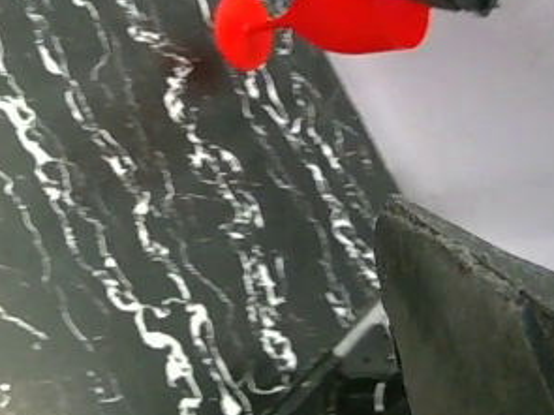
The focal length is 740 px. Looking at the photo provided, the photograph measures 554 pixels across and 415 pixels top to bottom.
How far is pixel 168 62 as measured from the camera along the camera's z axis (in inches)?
25.78

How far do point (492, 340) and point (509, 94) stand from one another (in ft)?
2.387

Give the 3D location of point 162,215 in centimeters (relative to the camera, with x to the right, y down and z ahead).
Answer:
(-9.5, 0.6, 60.9)

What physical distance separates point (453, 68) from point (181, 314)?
40.8cm

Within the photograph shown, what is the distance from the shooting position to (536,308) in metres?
0.094

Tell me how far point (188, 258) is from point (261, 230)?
9.4 centimetres

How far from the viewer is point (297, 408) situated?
0.655 m

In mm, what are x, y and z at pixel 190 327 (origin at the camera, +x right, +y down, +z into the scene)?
(-70, 96, 603)

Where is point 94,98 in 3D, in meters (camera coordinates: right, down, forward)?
(-0.149, -0.089, 0.587)

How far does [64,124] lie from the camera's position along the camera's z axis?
0.560 metres

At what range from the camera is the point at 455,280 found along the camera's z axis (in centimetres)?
11.3

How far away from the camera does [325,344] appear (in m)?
0.710

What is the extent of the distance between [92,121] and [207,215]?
13.2 centimetres

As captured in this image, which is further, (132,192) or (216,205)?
(216,205)

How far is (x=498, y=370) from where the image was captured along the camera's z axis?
10.1 cm

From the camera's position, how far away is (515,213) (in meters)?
0.845

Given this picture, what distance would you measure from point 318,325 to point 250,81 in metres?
0.241

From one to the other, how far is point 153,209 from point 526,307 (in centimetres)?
52.5

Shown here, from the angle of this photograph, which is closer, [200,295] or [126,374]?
[126,374]

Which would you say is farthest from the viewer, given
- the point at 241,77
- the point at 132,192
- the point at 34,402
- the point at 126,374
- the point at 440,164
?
the point at 440,164

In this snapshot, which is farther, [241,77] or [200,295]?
[241,77]

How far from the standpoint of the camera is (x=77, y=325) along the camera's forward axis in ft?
1.738

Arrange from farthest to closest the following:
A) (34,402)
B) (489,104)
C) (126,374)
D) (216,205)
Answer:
(489,104), (216,205), (126,374), (34,402)
